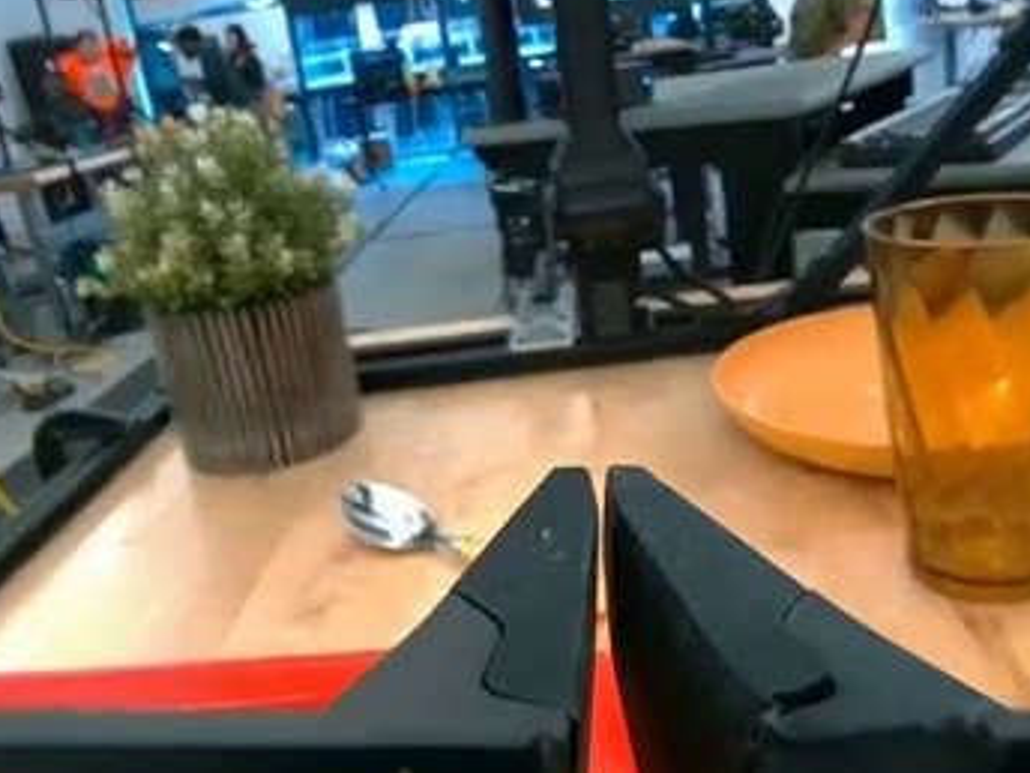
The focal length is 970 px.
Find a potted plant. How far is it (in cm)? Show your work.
Pixel: (232, 229)
Edge pixels: (229, 112), (229, 474)
Apparent size = 474 - 112 = 362 px
Physical size ≈ 24.2 cm
Depth = focal length · physical size / apparent size = 970 · 24.2 / 362 = 64.8 cm
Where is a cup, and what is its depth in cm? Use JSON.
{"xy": [983, 259], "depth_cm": 35.5}
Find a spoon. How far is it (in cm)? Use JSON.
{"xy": [393, 522], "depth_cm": 53.4}
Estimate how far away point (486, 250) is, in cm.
493.8
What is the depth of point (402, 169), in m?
5.823
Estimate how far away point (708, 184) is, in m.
1.144
